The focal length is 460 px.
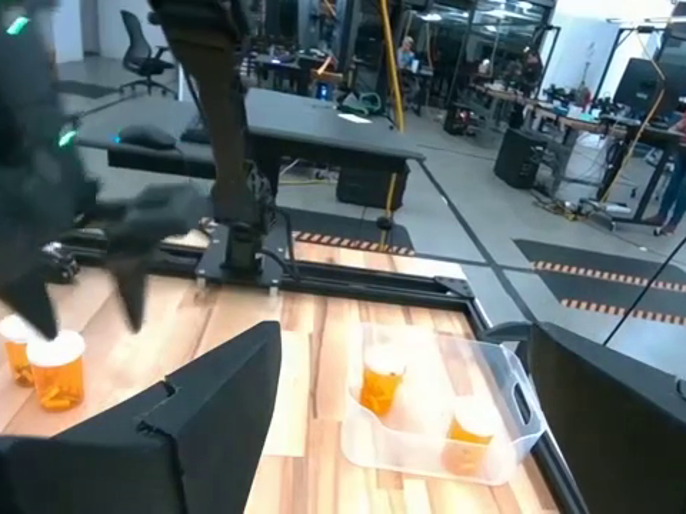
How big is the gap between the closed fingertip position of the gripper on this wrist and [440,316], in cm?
64.4

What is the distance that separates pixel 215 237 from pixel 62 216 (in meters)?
0.546

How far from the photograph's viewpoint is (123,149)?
1.015m

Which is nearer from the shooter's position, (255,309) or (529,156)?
(255,309)

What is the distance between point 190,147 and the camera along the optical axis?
1.078 m

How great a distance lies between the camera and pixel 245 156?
1.928ft

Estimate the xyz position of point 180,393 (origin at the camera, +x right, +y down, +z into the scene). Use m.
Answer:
(-0.024, 0.020, 0.070)

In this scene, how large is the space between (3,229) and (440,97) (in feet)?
19.208

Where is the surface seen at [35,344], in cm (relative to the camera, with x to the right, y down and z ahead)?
(-28.5, 8.2, 44.1)

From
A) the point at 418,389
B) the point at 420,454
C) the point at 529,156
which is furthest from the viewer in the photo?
the point at 529,156

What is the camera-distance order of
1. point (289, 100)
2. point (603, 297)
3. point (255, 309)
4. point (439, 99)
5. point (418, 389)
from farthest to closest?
point (439, 99), point (603, 297), point (289, 100), point (255, 309), point (418, 389)

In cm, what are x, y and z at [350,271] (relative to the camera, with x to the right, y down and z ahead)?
(1.4, 2.5, 77.3)

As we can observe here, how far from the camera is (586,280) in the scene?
3.010m

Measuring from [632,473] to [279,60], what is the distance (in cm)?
386.8

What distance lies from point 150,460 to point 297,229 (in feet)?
9.432

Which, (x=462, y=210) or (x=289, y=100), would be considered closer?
(x=289, y=100)

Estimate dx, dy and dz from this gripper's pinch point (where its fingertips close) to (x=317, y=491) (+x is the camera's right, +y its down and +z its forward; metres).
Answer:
(-0.039, 0.197, 0.315)

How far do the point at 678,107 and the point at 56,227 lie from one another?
450.5cm

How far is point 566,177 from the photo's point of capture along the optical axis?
467.1 cm

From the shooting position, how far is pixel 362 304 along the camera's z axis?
724 mm

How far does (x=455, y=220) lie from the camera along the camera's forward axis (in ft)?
11.902

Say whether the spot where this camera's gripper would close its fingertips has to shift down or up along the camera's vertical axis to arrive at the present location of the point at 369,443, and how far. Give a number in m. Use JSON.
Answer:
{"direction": "down", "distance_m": 0.163}

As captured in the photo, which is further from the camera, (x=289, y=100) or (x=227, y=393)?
(x=289, y=100)

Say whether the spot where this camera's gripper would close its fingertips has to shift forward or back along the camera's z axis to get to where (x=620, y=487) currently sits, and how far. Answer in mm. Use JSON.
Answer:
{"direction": "back", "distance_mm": 36}

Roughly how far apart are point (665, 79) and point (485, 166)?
2.169 m

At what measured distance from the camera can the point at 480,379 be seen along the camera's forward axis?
1.946 ft

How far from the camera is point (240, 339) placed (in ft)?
0.307
